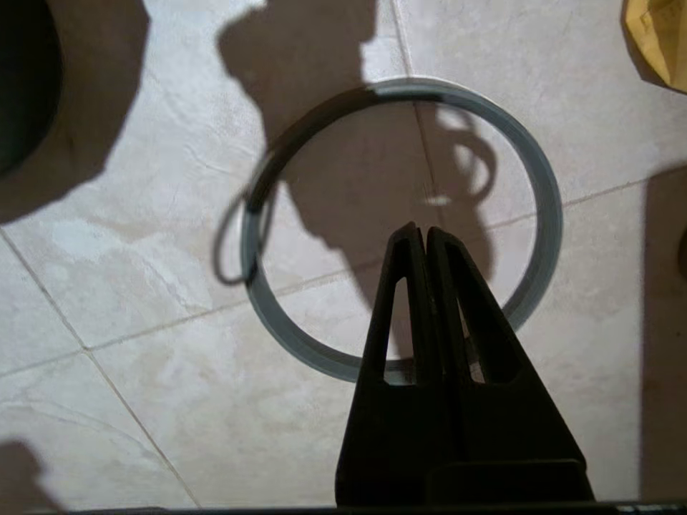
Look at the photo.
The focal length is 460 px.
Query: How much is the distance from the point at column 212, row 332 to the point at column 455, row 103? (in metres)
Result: 0.269 m
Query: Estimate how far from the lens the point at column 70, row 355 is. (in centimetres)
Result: 40.2 cm
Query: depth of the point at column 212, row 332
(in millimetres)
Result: 402 mm
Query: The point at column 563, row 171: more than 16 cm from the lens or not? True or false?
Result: True
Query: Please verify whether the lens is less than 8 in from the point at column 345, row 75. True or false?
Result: False
